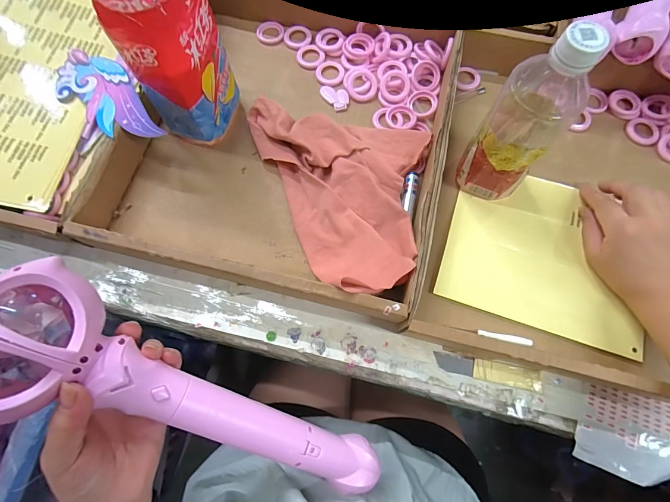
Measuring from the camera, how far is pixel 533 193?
406 millimetres

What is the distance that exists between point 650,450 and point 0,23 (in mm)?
834

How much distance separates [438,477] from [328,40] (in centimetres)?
56.7

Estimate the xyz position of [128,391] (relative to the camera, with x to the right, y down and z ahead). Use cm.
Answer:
(-13.9, 9.4, 23.9)

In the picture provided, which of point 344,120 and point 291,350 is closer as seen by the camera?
point 291,350

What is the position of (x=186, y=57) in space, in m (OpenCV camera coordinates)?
(-0.135, -0.176, 0.323)

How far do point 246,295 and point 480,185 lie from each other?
280 mm

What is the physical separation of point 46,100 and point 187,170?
16.7cm

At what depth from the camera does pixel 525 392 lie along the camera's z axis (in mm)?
348

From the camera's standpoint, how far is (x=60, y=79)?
1.341ft

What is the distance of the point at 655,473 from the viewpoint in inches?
12.94

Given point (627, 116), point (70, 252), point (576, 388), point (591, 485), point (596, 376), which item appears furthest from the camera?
point (591, 485)

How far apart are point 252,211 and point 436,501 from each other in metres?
0.386

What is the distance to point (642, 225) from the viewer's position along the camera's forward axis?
1.099 feet

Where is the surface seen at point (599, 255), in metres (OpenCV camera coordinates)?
(0.270, 0.005, 0.362)

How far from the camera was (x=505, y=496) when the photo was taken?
92.9 centimetres

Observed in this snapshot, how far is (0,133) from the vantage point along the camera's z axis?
38.5 cm

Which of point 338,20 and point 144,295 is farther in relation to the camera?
point 338,20

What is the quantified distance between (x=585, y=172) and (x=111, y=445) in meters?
0.535

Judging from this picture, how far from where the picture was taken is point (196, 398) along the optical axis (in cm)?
26.7

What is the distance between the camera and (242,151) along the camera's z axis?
0.431 meters

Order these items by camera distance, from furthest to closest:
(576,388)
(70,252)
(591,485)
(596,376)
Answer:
(591,485) > (70,252) > (576,388) > (596,376)

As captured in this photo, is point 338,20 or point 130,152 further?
point 338,20
